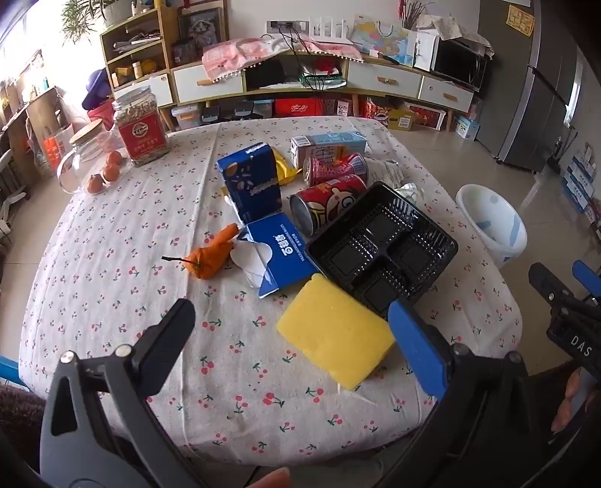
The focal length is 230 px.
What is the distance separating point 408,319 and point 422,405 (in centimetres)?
14.9

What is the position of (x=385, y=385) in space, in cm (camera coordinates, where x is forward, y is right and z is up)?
(16.1, 8.4, -13.3)

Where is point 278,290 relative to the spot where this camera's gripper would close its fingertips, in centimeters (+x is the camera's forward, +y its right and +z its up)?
(9.8, -1.2, -2.0)

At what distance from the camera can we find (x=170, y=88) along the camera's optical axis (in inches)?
35.91

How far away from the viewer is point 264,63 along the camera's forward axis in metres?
0.99

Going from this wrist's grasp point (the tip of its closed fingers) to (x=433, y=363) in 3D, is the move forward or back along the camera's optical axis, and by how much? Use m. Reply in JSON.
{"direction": "back", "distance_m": 0.069}

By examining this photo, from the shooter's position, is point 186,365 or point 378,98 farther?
point 378,98

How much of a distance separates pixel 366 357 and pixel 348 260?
0.11 m

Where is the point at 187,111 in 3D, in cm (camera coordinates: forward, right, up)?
(106.3, -57.9, 69.8)

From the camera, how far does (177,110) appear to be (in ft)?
3.42

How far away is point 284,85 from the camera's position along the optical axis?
1041 mm

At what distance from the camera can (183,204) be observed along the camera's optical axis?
0.30 m

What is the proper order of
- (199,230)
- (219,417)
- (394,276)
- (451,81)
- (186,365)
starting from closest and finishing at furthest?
(219,417) < (186,365) < (394,276) < (199,230) < (451,81)

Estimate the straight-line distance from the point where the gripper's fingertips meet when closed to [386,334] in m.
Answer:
0.08

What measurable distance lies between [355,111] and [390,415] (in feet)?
4.67

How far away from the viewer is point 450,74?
0.88 meters

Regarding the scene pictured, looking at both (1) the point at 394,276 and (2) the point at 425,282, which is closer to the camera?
(2) the point at 425,282

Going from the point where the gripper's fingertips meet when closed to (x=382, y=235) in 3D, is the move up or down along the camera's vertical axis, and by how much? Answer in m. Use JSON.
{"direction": "up", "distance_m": 0.036}

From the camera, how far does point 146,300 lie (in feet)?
0.69

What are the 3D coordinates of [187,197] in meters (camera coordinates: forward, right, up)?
(0.313, -0.152, 0.057)

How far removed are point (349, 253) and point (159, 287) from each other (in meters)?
0.21

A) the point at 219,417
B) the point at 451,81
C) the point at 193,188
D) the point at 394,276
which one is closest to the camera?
the point at 219,417

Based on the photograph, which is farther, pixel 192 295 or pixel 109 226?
pixel 109 226

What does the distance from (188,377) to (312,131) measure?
1.509 ft

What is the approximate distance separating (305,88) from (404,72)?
0.59 metres

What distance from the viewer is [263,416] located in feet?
0.49

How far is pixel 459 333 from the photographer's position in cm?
18.2
